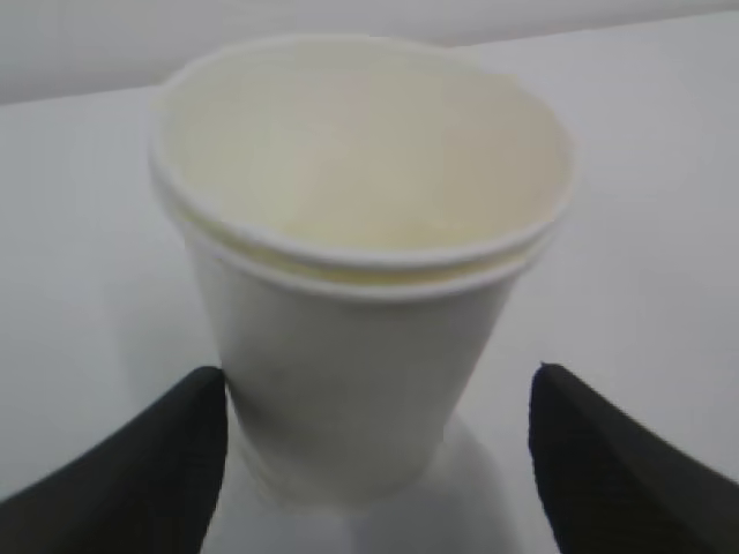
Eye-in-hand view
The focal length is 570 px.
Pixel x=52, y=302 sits 0.173 m from the camera.
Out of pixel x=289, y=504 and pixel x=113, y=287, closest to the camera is pixel x=289, y=504.
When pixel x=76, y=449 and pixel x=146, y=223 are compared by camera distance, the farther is pixel x=146, y=223.
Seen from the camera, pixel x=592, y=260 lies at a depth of 0.209 m.
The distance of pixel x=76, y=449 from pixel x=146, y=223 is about 0.090 m.
